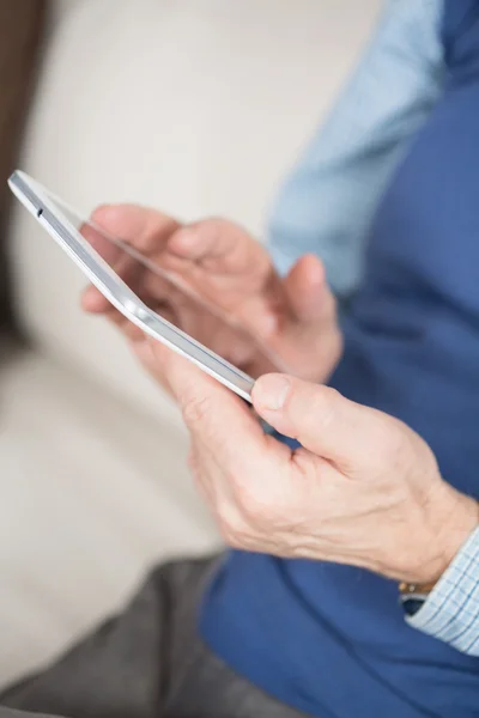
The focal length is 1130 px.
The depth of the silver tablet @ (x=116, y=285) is 56.9 centimeters.
